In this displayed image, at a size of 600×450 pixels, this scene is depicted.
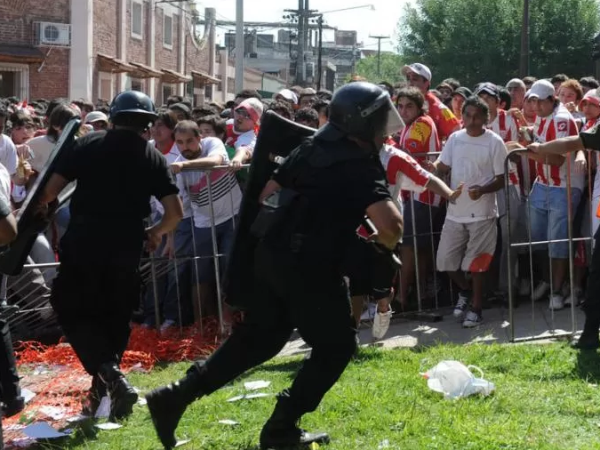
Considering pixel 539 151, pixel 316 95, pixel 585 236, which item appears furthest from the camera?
pixel 316 95

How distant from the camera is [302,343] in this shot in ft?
27.6

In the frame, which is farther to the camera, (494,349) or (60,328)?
(60,328)

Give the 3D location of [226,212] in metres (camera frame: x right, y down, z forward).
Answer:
(-0.63, -0.11, 8.58)

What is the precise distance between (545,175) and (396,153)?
201cm

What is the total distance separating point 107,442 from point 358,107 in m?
2.37

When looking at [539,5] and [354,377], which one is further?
[539,5]

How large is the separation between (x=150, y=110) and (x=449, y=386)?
246 centimetres

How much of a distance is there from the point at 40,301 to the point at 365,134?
4643 mm

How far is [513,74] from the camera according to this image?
46442 millimetres

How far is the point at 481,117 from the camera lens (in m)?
8.40

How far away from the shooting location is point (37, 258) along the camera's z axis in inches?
342

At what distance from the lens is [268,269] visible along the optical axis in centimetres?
482

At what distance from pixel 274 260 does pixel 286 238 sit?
129mm

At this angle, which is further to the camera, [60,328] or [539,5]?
[539,5]

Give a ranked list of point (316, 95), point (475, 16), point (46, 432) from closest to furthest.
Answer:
point (46, 432)
point (316, 95)
point (475, 16)

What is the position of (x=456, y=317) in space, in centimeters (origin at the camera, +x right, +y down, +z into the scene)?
(138, 82, 871)

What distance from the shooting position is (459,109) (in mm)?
10991

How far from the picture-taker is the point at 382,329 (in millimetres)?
7587

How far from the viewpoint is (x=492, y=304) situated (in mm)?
9181

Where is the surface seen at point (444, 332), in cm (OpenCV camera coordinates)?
(121, 90, 831)

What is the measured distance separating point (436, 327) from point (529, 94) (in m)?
2.35

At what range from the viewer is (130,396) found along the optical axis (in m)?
5.92
